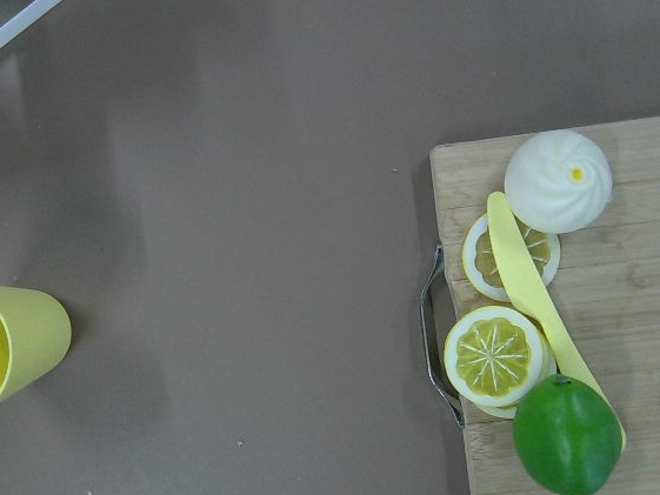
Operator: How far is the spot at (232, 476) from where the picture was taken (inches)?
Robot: about 14.1 inches
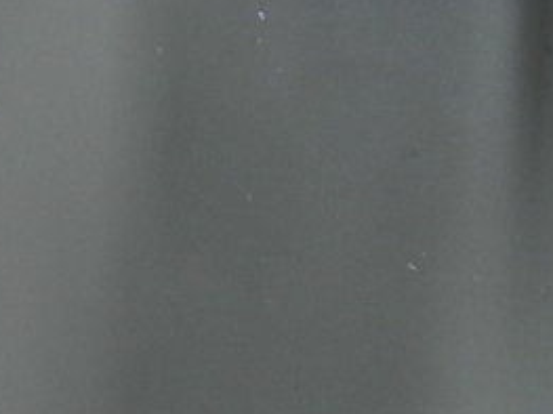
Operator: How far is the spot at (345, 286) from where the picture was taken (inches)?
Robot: about 11.7 inches
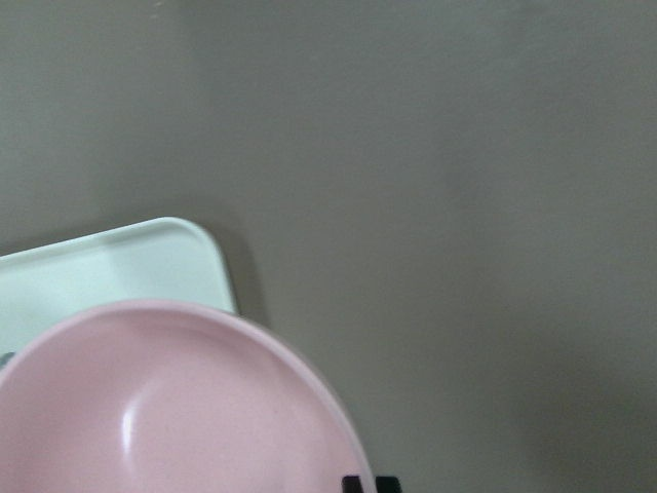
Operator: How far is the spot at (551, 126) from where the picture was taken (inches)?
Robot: about 9.8 inches
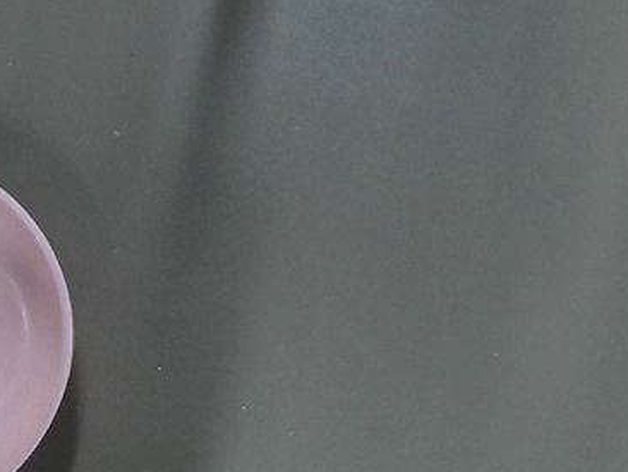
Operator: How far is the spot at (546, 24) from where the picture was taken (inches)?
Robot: about 13.8 inches
